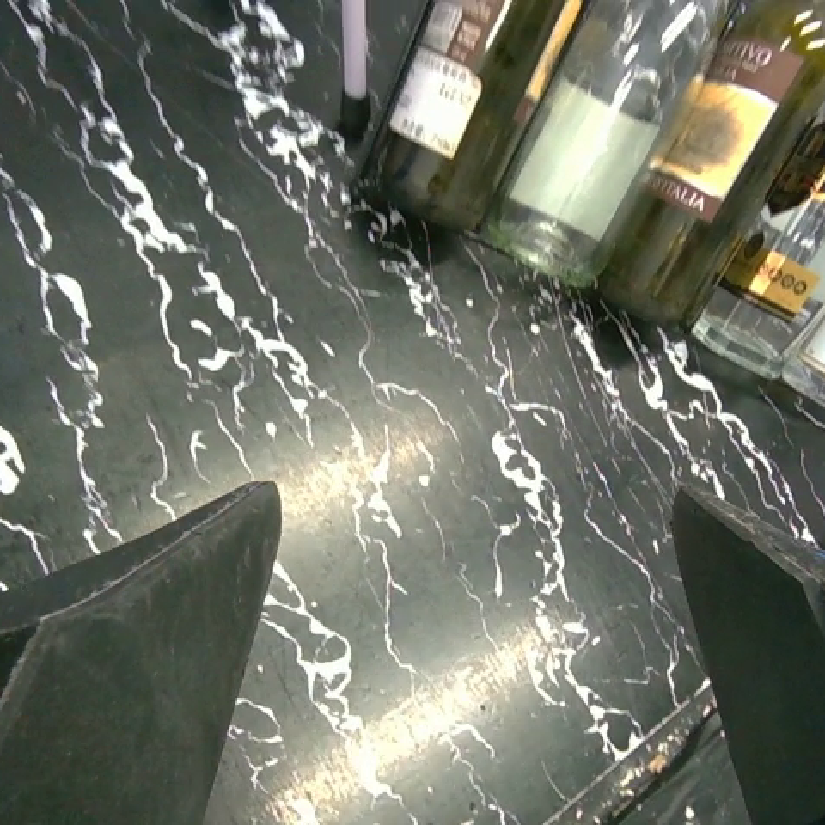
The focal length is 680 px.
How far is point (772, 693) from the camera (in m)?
0.099
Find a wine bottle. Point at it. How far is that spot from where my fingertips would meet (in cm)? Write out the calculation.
Where the fingertips would meet: at (475, 500), depth ≈ 14.9 cm
Wine bottle: at (777, 64), depth ≈ 38.3 cm
Ahead = object depth - fingertip depth = 38.3 - 14.9 = 23.4 cm
Right of the fingertips ≈ 17.1 cm
Down from the fingertips ≈ -22.1 cm
Straight-line distance = √(ahead² + right² + down²) = √(23.4² + 17.1² + (-22.1)²) = 36.4 cm
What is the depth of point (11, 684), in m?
0.064
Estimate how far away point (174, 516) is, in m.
0.333
